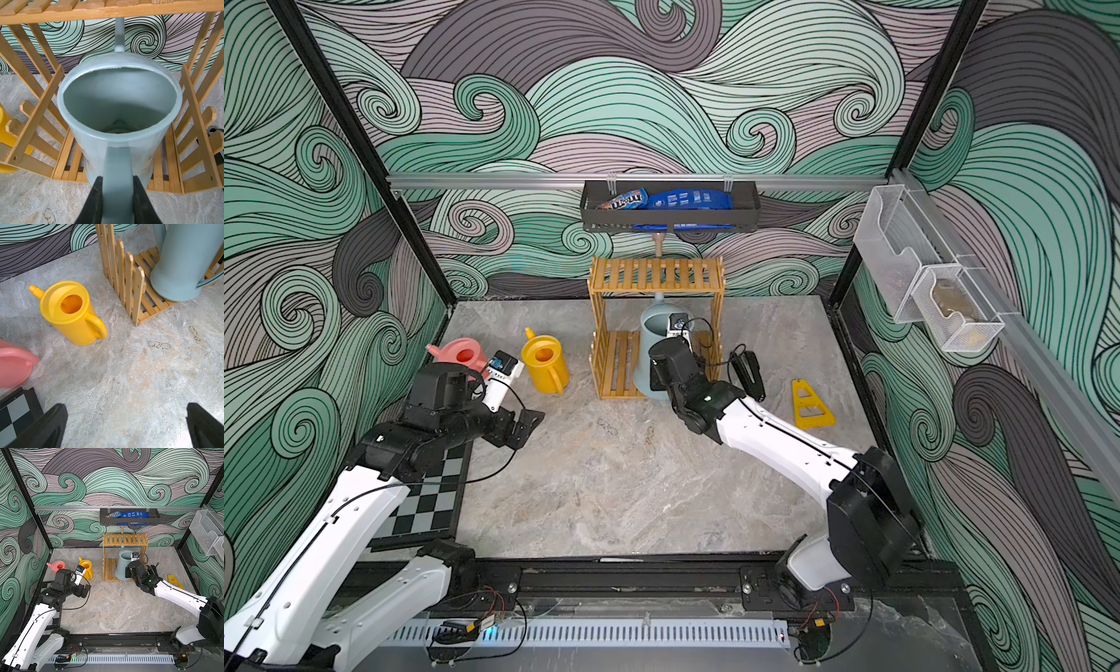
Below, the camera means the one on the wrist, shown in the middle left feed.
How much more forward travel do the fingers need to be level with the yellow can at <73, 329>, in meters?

around 0.164 meters

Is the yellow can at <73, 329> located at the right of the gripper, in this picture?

nope

